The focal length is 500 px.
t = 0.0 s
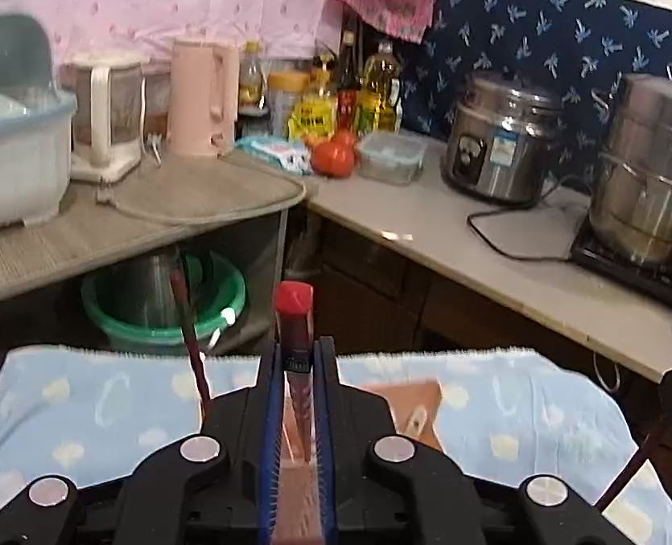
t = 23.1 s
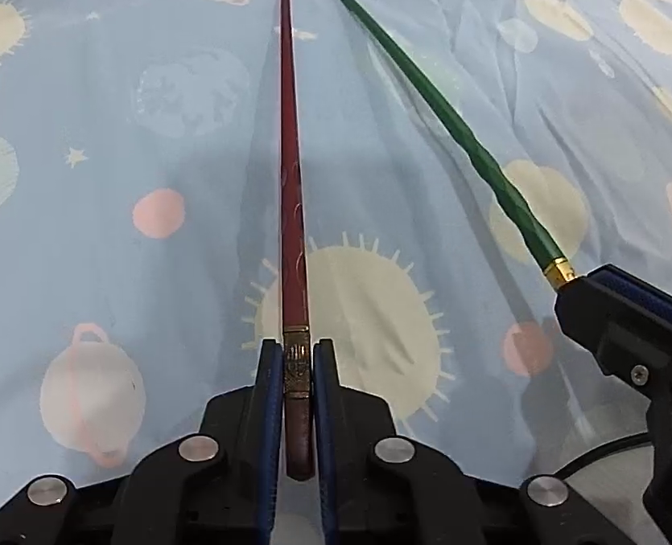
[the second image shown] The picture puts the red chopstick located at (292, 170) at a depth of 16.7 cm.
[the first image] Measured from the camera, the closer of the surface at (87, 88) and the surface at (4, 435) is the surface at (4, 435).
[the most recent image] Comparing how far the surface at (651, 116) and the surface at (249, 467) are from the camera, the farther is the surface at (651, 116).
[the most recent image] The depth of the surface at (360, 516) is 7.3 cm.
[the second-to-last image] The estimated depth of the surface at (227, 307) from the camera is 96.3 cm.
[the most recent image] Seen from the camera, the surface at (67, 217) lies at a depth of 15.7 cm.
